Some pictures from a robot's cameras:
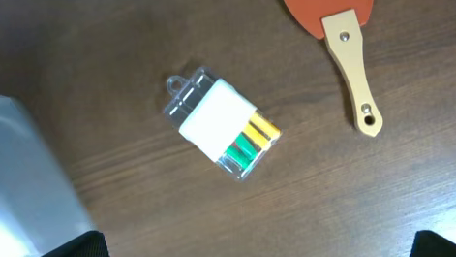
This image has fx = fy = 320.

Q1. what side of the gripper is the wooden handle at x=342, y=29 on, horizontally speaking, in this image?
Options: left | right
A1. right

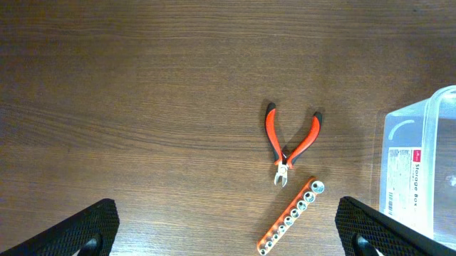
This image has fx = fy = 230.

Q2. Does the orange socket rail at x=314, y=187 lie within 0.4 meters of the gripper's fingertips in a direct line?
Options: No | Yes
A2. Yes

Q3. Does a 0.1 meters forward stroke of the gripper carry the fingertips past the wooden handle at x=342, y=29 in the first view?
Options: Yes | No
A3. No

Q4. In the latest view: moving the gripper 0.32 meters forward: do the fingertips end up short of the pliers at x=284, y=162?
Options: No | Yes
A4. No

